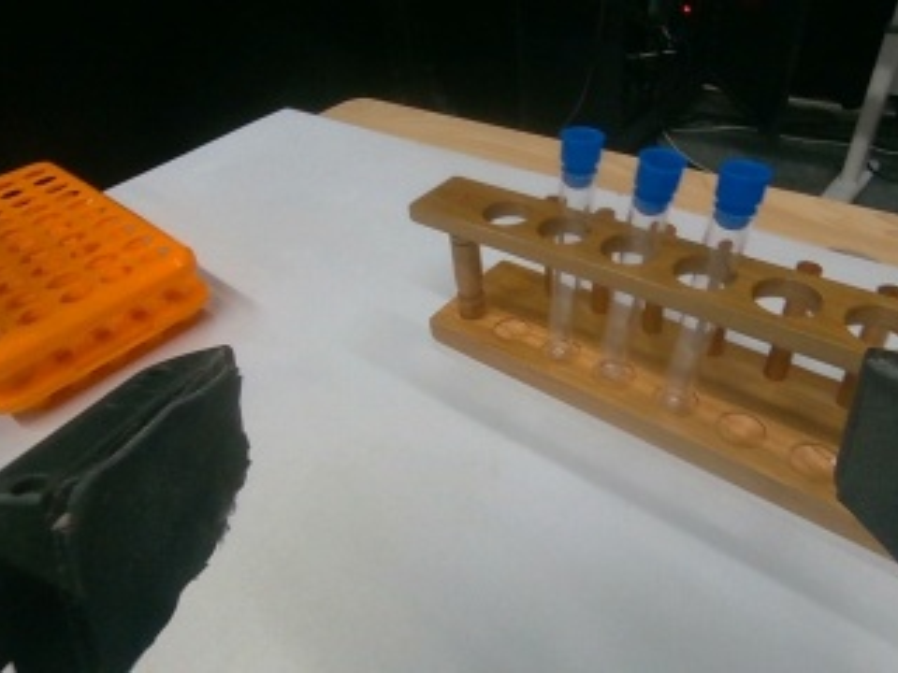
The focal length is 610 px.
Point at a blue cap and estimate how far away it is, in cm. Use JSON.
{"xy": [742, 178], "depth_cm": 19.7}
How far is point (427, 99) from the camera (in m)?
1.641
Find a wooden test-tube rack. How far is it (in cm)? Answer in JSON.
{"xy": [759, 430], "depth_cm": 25.5}
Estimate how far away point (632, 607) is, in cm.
22.0
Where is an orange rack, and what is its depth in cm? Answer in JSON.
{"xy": [82, 284], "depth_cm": 33.5}
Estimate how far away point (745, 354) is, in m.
0.290
